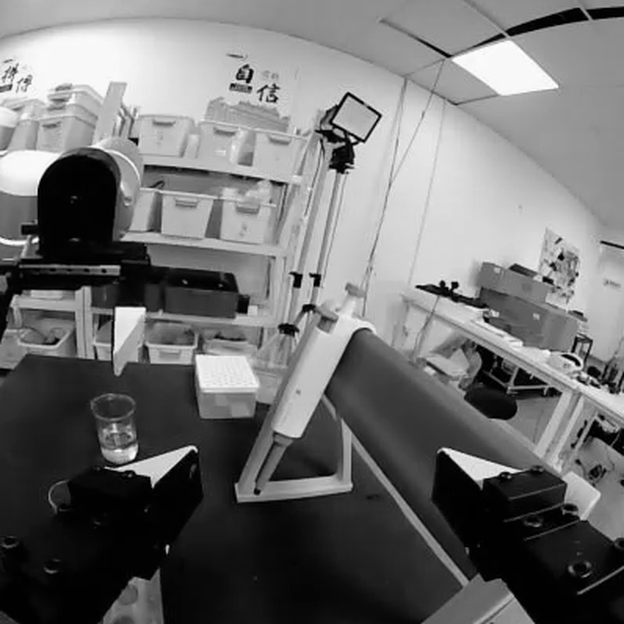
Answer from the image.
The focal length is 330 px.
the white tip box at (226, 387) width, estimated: 11.2 cm.
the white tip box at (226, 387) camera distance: 54.1 cm.
